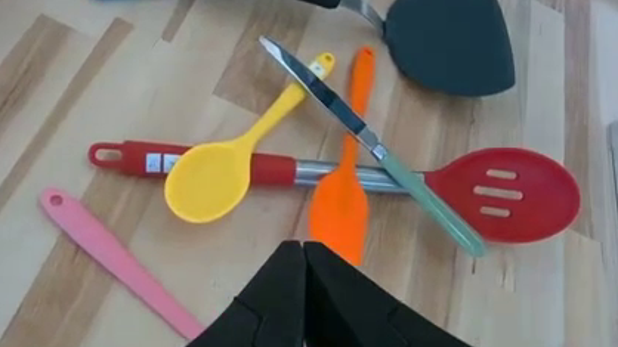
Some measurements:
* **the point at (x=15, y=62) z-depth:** 0.296 meters
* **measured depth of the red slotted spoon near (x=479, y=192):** 0.384 meters
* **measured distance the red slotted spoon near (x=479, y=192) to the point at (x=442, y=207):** 0.051 meters
